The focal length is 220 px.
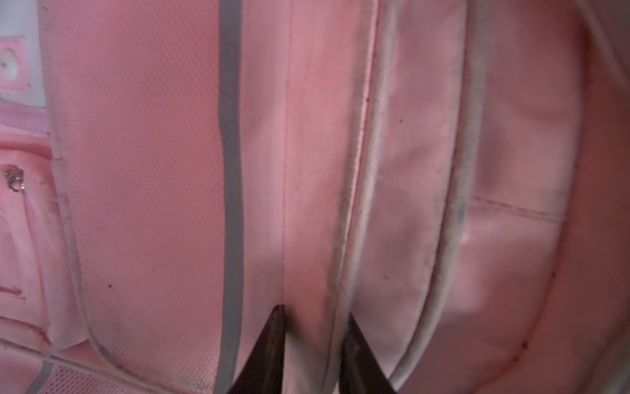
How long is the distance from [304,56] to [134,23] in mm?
71

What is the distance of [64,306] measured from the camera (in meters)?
0.123

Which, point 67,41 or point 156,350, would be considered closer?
point 67,41

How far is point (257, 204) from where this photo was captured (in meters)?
0.089

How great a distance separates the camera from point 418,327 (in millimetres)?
88

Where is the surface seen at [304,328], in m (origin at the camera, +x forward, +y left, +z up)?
(0.082, 0.002, -0.048)

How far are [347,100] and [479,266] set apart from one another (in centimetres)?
7.2

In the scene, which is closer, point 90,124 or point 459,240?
point 459,240

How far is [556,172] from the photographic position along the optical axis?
0.064 meters

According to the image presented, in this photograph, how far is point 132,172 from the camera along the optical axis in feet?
0.318

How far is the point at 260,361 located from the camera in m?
0.065

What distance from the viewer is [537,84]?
0.062 metres

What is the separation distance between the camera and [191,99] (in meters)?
0.088

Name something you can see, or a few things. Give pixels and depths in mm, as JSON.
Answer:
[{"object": "bag", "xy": [136, 171], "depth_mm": 96}]

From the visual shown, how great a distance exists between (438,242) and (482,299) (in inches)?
1.15

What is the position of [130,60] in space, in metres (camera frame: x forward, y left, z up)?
(0.092, 0.074, 0.050)

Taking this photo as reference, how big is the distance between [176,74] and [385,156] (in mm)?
87
